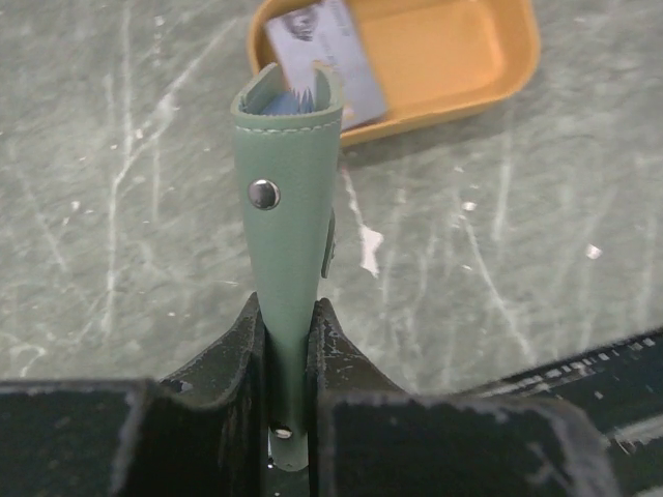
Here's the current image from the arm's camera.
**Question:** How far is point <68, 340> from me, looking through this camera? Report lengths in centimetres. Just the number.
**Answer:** 30.7

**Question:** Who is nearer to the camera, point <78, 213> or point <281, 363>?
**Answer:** point <281, 363>

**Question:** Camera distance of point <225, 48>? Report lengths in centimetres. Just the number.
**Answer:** 32.0

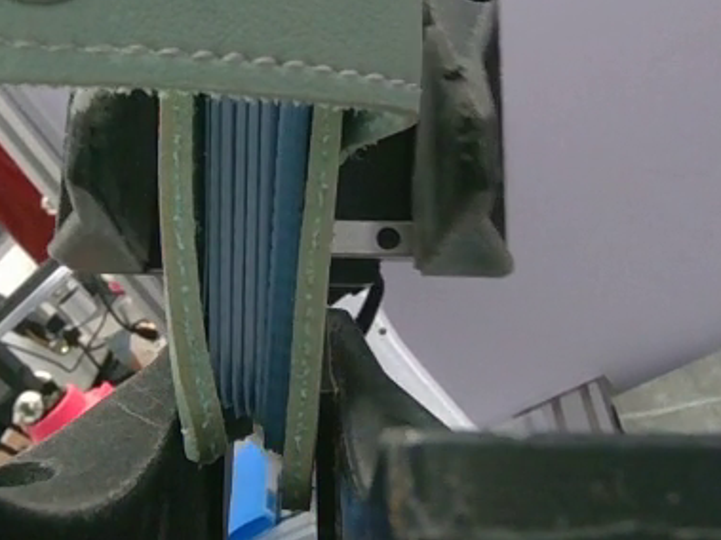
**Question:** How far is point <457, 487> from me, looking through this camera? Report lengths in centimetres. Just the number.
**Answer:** 3.4

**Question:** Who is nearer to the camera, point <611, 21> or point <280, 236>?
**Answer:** point <280, 236>

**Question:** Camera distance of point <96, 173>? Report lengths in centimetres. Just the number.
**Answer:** 12.3

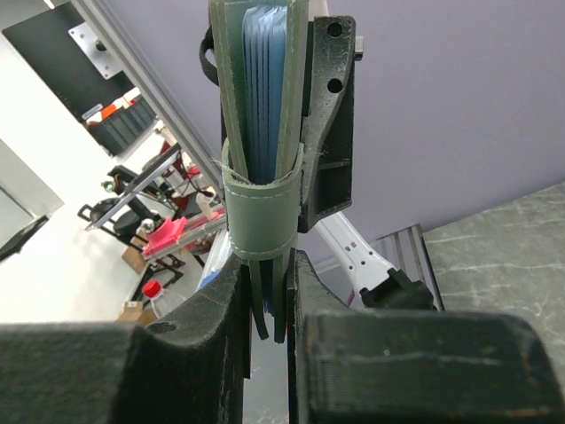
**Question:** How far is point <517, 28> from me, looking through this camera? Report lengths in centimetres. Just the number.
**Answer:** 58.1

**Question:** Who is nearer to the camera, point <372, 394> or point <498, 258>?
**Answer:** point <372, 394>

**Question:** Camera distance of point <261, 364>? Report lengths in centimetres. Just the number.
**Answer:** 73.5

